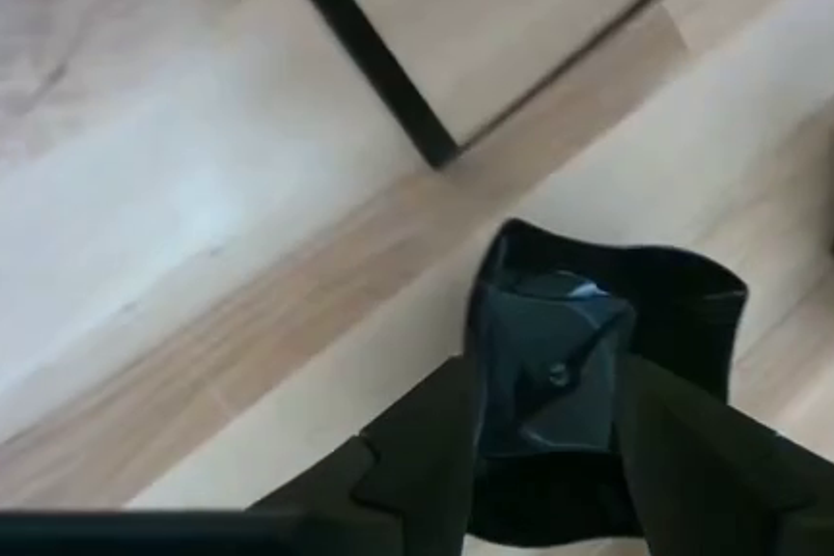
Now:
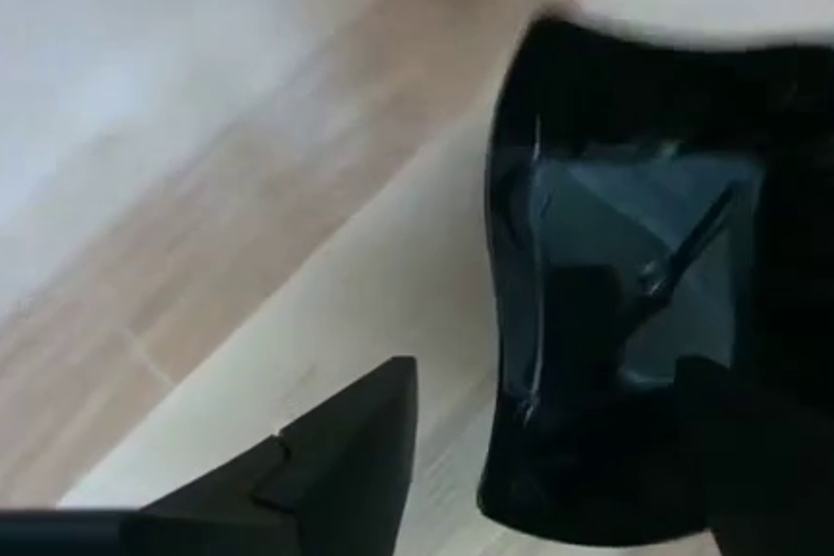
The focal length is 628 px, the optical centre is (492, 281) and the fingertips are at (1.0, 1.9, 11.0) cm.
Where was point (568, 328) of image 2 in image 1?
[504, 407]
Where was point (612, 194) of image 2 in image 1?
[540, 318]
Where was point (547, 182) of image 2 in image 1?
[500, 307]
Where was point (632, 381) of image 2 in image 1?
[541, 443]
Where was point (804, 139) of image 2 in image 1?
[661, 298]
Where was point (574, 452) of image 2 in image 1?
[502, 484]
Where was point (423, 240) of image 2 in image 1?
[412, 335]
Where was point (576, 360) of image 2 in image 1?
[507, 427]
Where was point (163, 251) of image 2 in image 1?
[238, 328]
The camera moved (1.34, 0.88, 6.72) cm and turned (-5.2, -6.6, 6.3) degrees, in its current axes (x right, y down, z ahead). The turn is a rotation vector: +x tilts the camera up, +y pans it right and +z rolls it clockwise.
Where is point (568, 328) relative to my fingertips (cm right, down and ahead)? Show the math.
In image 1: (504, 407)
Lens distortion: small
Corrected for the turn = (504, 407) rotated by (5.2, 6.6, -6.3) degrees = (587, 344)
Disparity in x = 587 − 568 = 19 px
Pixels from centre = 587 − 492 = 95 px
Depth = (focal length × move right − pixels from centre × move ahead) ÷ disparity = (628 × 1.34 − 95 × 6.72) ÷ 19 = (841.52 − 638.4) ÷ 19 = 203.12 ÷ 19 = 10.7 cm
Right of the camera = (x − centre x) × depth ÷ focal length = (568 − 492) × 10.7 ÷ 628 = 1.3 cm
Down from the camera = (y − centre y) × depth ÷ focal length = (328 − 281) × 10.7 ÷ 628 = 0.8 cm
From the fingertips = (right, down, depth) − fingertips = (1.3, 0.8, 10.7) − (1.0, 1.9, 11.0) = (0.3, -1.1, -0.3) cm
Between the fingers? maybe
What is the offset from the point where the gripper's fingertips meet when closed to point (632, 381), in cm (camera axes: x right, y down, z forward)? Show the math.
In image 1: (541, 443)
Lens distortion: small
Corrected for the turn = (541, 443) rotated by (5.2, 6.6, -6.3) degrees = (628, 375)
Disparity in y = 375 − 381 = -6 px, too small to triangulate
Estimated depth ≈ 10.9 cm
Right of the camera = (x − centre x) × depth ÷ focal length = (632 − 492) × 10.9 ÷ 628 = 2.4 cm
Down from the camera = (y − centre y) × depth ÷ focal length = (381 − 281) × 10.9 ÷ 628 = 1.7 cm
From the fingertips = (right, down, depth) − fingertips = (2.4, 1.7, 10.9) − (1.0, 1.9, 11.0) = (1.4, -0.2, -0.1) cm
Between the fingers? yes
